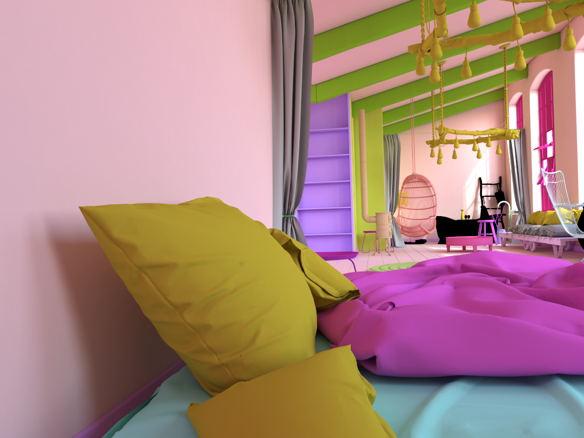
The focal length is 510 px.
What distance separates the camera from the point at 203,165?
8.65ft

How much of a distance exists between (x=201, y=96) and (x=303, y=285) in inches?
53.9

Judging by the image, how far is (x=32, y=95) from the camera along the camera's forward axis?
131 centimetres

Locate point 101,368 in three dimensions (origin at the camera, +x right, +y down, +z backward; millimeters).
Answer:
(-601, 453, -1593)

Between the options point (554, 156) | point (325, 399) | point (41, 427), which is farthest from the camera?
point (554, 156)

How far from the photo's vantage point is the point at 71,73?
4.87ft

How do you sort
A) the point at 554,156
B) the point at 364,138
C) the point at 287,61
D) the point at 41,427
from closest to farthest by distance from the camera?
the point at 41,427 < the point at 287,61 < the point at 364,138 < the point at 554,156

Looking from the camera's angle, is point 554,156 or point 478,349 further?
point 554,156

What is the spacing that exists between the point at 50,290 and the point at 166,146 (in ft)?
3.13

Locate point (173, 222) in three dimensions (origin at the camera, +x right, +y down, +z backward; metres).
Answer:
(-0.33, -0.01, -1.40)

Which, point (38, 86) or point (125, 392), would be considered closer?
point (38, 86)

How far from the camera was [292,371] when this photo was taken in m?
1.18

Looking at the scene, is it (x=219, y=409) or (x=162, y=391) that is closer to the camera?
(x=219, y=409)

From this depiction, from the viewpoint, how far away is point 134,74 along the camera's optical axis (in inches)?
74.4

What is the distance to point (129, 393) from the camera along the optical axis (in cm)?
177

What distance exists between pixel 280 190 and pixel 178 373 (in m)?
2.95

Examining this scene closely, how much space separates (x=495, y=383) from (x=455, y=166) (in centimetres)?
1330

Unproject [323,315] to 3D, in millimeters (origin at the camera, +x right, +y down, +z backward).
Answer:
(134, 388, -2173)

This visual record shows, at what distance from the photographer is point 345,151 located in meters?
9.24

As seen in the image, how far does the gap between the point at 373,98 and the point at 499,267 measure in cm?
794

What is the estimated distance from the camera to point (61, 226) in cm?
142

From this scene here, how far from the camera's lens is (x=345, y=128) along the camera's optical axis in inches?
355

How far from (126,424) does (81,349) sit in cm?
29
